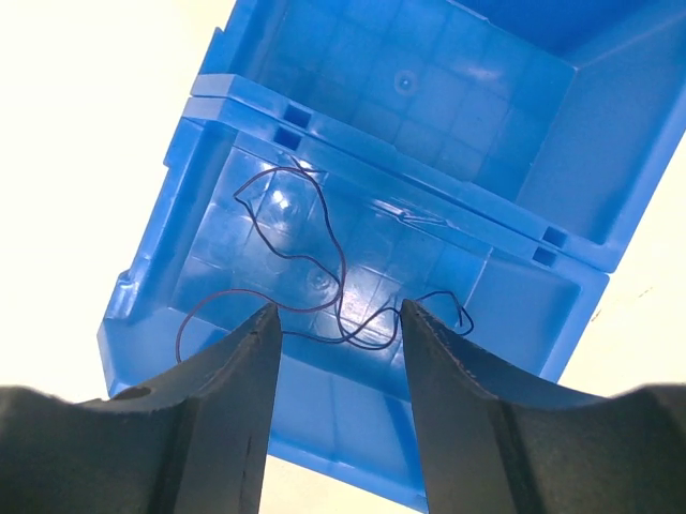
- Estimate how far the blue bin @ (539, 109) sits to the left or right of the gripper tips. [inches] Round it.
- Roughly 6 inches to the right for the blue bin @ (539, 109).
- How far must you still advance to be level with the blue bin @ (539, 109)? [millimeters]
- Close to 195 millimeters.
